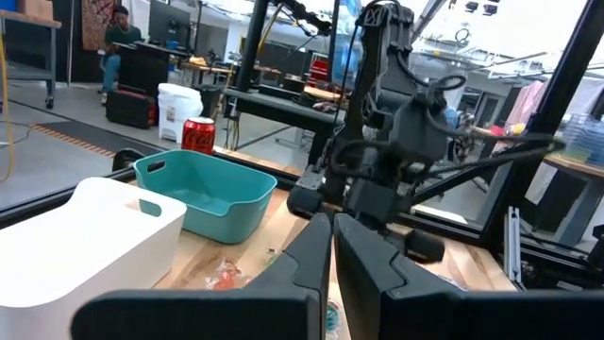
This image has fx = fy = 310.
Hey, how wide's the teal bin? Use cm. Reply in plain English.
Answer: 20.6 centimeters
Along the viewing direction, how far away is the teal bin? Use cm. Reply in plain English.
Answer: 56.5 centimeters, roughly.
